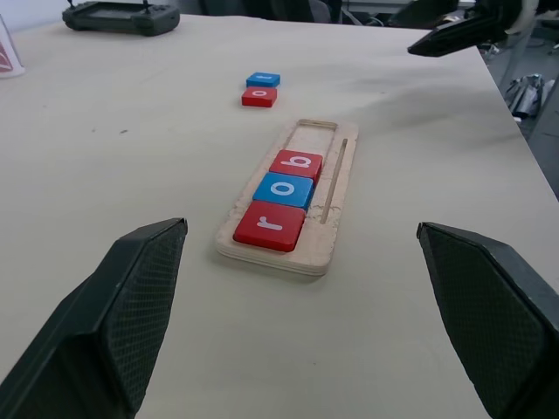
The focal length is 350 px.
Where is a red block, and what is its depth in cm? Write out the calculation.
Position in the image: (271, 226)
Endpoints: (242, 219), (300, 231)
Apparent span = √((300 - 242)² + (231 - 219)²) = 59 px
True span ≈ 3.3 cm
Depth = focal length × true span / apparent span = 350 × 3.3 / 59 = 19.6 cm
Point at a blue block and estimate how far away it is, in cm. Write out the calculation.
Position in the image: (284, 189)
Endpoints: (260, 184), (311, 194)
Apparent span = √((311 - 260)² + (194 - 184)²) = 52 px
True span ≈ 3.4 cm
Depth = focal length × true span / apparent span = 350 × 3.4 / 52 = 22.9 cm
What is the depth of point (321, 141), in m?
0.289
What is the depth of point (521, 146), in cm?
29.5
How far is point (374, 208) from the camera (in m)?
0.220
